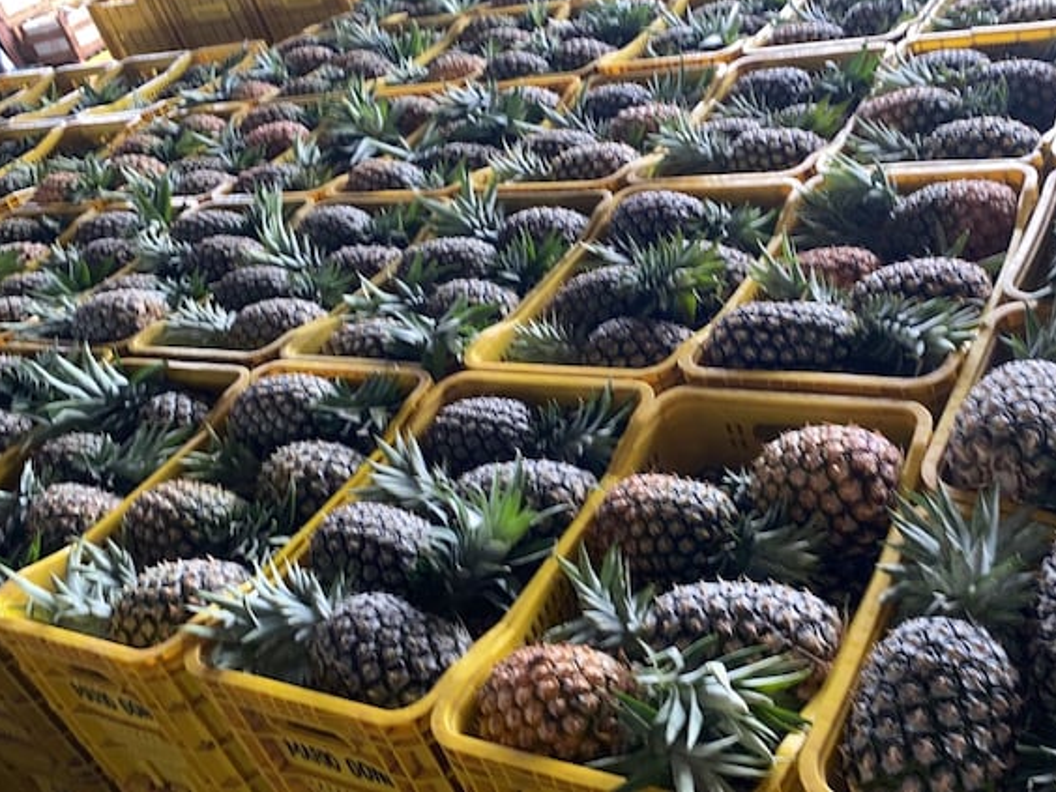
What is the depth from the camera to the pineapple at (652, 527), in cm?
175.0
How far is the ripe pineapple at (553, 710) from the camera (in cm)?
145.9
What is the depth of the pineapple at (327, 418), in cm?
229.1
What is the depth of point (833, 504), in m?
1.759
